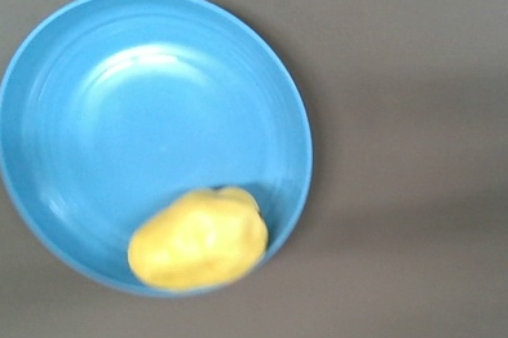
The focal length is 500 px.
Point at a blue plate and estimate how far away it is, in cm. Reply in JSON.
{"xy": [142, 97], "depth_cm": 32.4}
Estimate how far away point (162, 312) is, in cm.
37.6
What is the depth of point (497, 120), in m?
0.330
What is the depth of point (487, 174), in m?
0.342
